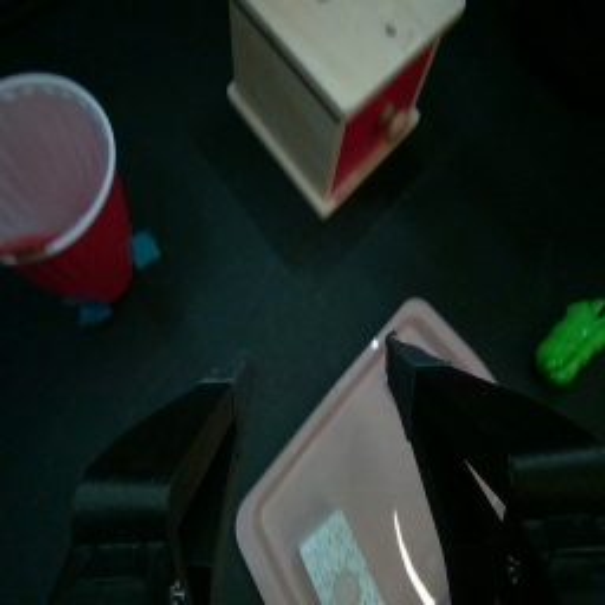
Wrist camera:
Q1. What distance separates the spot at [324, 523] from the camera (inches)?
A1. 10.6

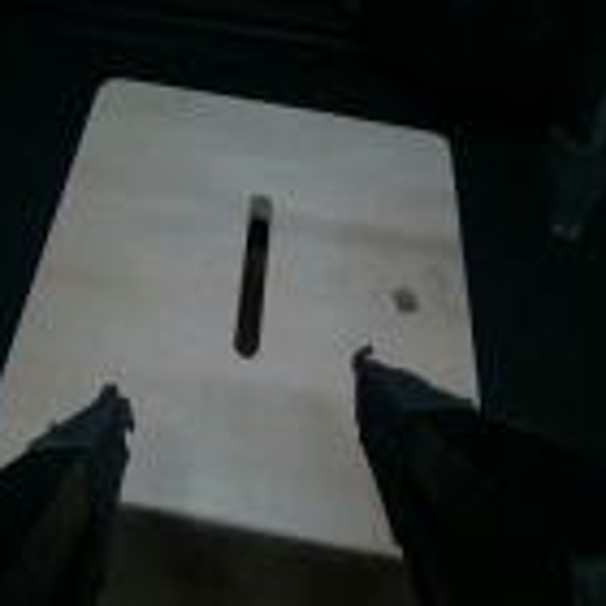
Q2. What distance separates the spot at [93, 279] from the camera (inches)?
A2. 8.9

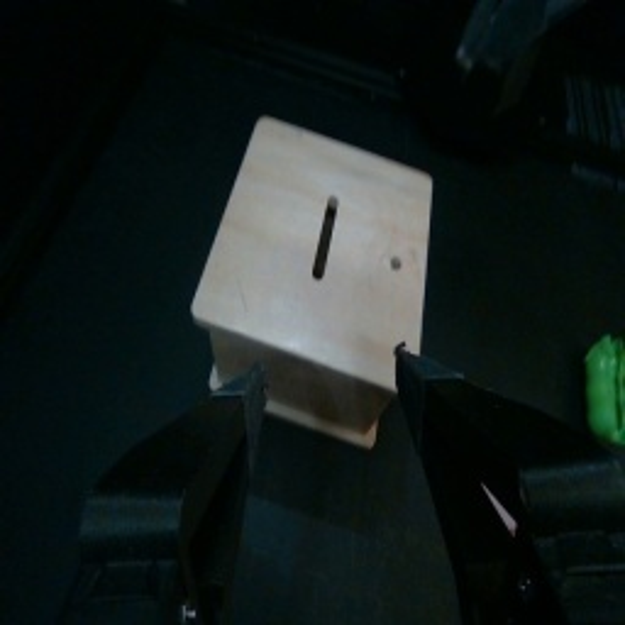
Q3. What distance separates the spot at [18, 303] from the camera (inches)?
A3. 13.4

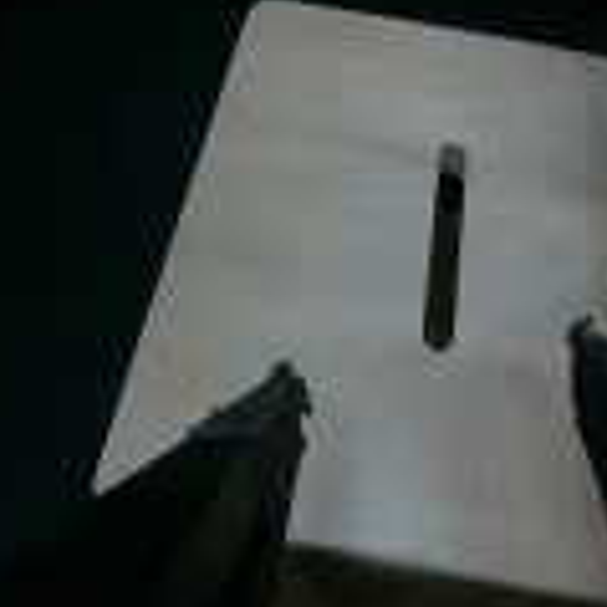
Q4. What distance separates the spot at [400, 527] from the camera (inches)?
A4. 7.1

